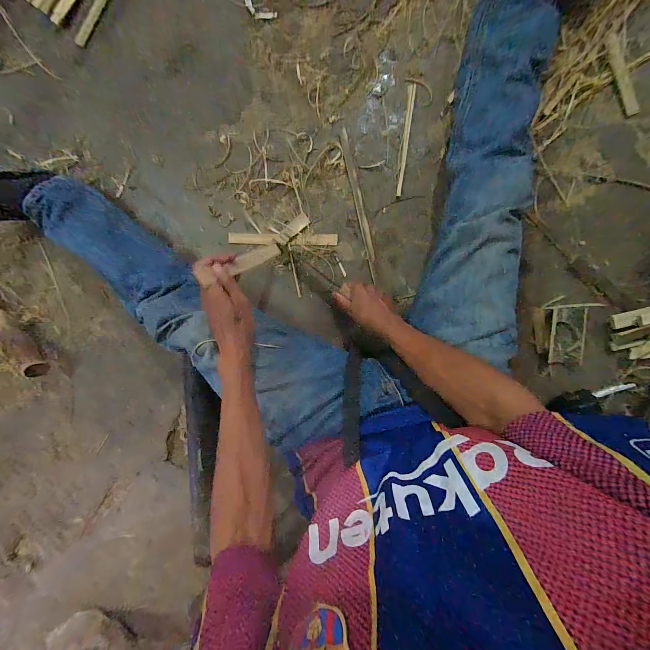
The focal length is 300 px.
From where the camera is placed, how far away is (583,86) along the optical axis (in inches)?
23.01

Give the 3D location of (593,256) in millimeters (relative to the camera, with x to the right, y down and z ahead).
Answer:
(542, -138, 604)

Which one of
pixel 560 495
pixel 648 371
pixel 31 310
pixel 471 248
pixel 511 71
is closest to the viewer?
pixel 560 495

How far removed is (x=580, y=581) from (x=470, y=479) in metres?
0.085

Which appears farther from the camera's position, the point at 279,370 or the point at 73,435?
the point at 73,435

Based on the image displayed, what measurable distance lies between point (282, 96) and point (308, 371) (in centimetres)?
58.8

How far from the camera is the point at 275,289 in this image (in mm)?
661

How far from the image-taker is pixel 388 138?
0.622 meters

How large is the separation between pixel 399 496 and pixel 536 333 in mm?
531

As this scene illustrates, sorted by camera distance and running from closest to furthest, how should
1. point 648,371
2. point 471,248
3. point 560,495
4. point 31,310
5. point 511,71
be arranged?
point 560,495 → point 471,248 → point 511,71 → point 648,371 → point 31,310

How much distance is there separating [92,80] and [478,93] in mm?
808

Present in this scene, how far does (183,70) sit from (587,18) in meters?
0.792

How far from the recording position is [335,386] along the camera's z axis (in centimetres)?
45.1

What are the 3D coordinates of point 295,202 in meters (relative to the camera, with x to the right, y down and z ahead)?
(-0.064, -0.263, 0.644)

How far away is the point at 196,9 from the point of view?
0.632 meters

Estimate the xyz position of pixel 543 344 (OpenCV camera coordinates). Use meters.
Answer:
(0.454, 0.040, 0.623)

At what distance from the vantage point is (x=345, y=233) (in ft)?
2.112

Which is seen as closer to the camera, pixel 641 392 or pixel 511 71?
pixel 511 71

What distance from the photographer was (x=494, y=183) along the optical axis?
0.463 meters

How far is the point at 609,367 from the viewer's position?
0.623m

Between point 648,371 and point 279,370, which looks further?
point 648,371

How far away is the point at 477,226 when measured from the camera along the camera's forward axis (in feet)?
1.506

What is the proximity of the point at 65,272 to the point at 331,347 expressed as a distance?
681 millimetres
